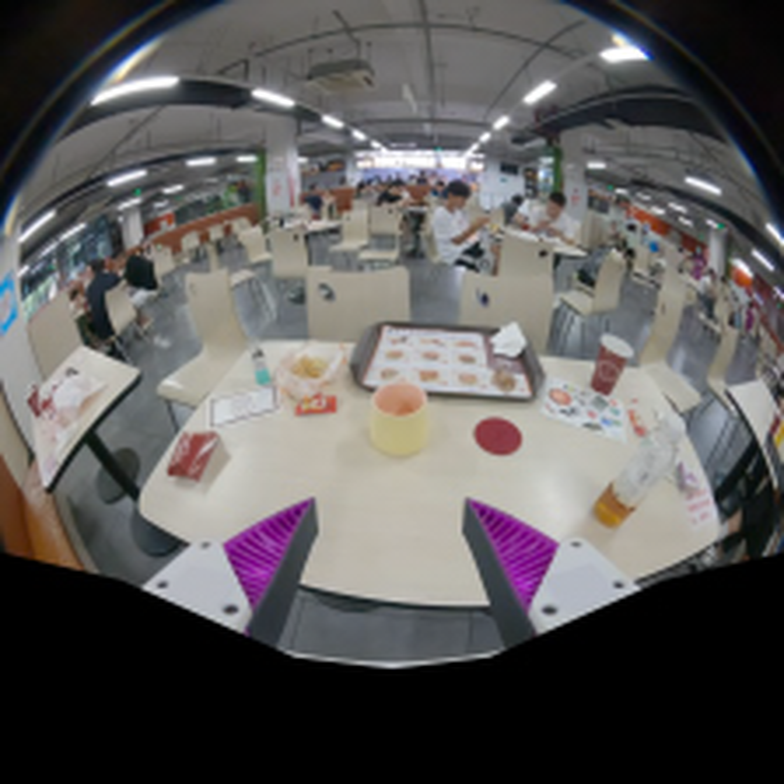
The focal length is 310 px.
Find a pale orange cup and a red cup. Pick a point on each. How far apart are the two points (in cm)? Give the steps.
Pale orange cup: at (397, 400), depth ~ 51.9 cm
Red cup: at (614, 355), depth ~ 53.9 cm
Offset across the image ~ 49.0 cm
Depth offset = 53.9 - 51.9 = 2.0 cm
Total distance = sqrt(offset across the image**2 + depth offset**2) = sqrt(49.0**2 + 2.0**2) = 49.0 cm
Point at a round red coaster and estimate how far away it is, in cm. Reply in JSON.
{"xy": [495, 435], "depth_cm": 52.4}
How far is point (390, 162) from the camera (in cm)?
617.1
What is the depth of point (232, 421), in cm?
56.7
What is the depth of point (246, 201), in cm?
594.5
